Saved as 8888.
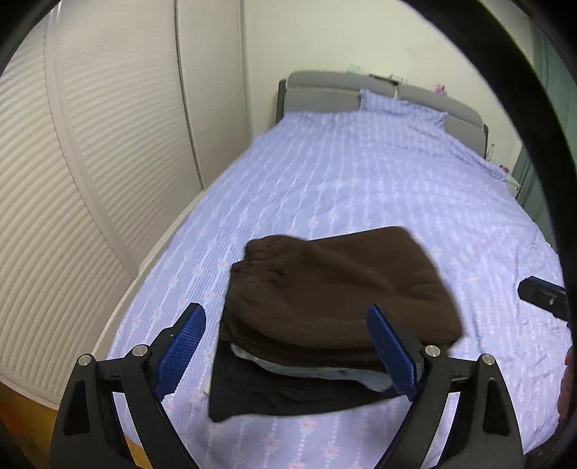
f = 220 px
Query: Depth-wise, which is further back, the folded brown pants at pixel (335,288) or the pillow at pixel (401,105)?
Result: The pillow
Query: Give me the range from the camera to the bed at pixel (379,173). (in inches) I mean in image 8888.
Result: About 30.9 inches
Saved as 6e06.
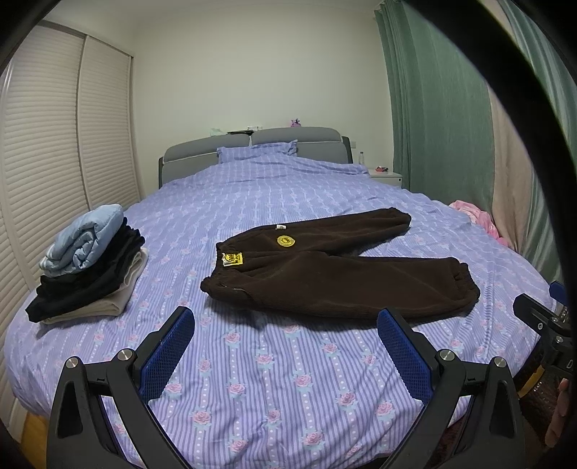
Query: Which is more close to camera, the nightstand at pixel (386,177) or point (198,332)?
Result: Point (198,332)
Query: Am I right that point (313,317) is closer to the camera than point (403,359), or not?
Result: No
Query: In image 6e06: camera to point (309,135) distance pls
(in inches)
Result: About 73.5 inches
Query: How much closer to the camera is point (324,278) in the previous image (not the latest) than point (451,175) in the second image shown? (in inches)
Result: 42.6 inches
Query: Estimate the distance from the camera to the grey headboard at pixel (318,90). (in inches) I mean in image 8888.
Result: About 54.0 inches
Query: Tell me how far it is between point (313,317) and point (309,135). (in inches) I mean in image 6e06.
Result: About 74.7 inches
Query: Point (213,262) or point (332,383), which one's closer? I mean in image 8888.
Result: Point (332,383)
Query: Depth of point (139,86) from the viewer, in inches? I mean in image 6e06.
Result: About 60.5 inches
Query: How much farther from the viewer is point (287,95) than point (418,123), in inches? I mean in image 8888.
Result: About 13.2 inches
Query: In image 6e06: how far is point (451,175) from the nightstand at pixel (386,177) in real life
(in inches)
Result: About 30.9 inches
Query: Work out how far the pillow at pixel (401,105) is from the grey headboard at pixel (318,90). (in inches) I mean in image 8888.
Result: About 24.7 inches
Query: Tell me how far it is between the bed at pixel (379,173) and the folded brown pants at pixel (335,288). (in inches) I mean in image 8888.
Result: About 28.6 inches
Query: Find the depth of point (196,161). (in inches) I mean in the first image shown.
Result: About 54.3 inches
